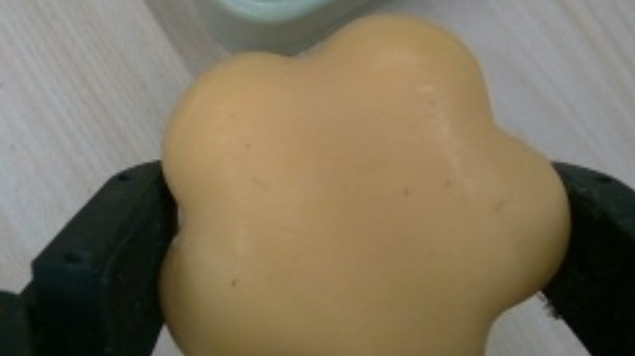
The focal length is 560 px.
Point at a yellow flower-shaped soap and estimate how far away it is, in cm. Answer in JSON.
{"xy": [372, 212], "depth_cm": 7.5}
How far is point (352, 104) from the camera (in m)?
0.08
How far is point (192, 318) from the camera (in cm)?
7.7
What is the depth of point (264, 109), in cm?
7.8
